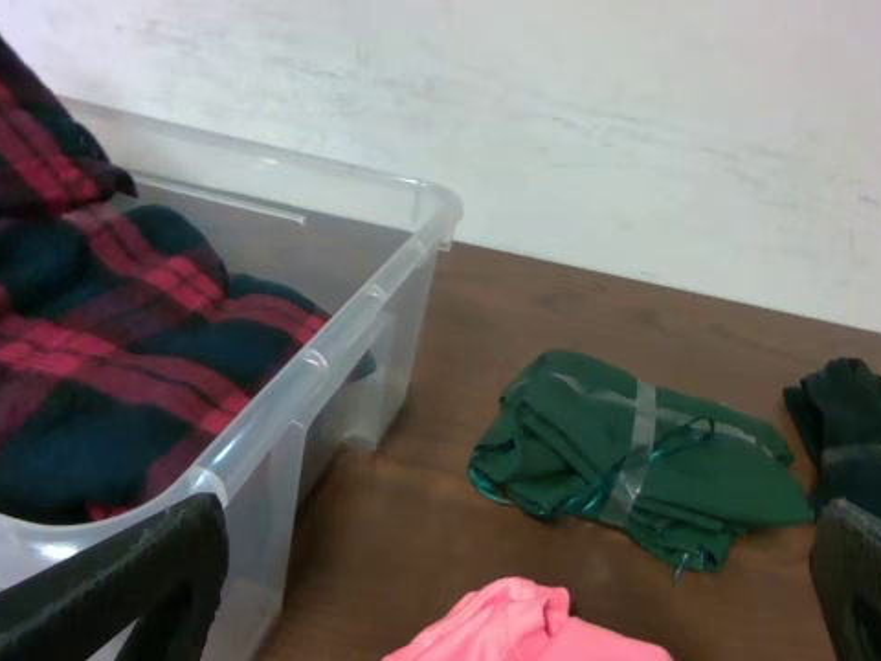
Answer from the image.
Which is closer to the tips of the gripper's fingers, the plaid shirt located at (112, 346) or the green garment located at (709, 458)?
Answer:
The plaid shirt
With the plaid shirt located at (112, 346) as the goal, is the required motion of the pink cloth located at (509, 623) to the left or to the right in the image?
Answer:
Left
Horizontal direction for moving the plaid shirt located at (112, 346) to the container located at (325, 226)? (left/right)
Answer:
Right
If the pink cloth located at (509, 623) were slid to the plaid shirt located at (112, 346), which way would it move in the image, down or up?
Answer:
Up
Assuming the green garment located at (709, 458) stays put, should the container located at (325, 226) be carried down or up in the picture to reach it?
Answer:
Down
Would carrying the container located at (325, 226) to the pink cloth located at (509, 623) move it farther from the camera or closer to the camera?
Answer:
Closer
